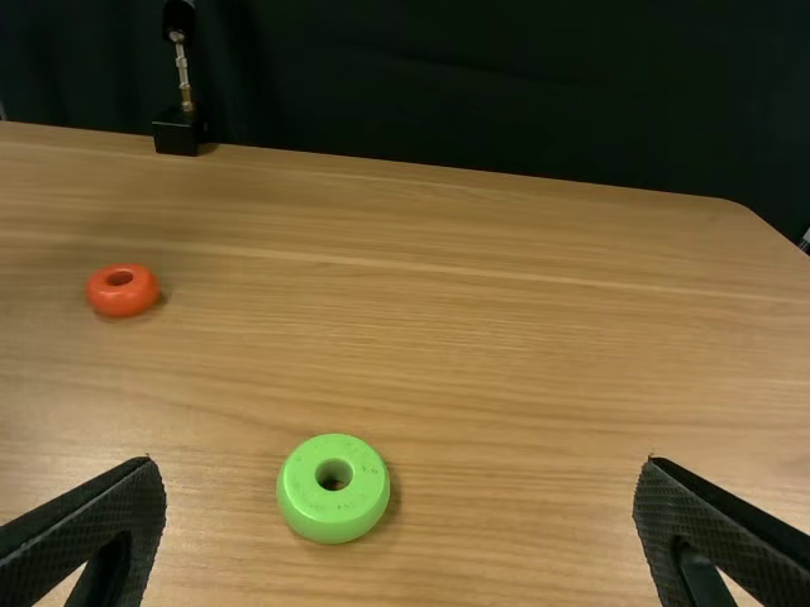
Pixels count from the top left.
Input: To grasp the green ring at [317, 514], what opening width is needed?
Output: Approximately 5.1cm
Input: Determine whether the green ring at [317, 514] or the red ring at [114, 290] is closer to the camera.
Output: The green ring
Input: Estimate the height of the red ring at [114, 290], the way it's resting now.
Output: Approximately 2.0cm
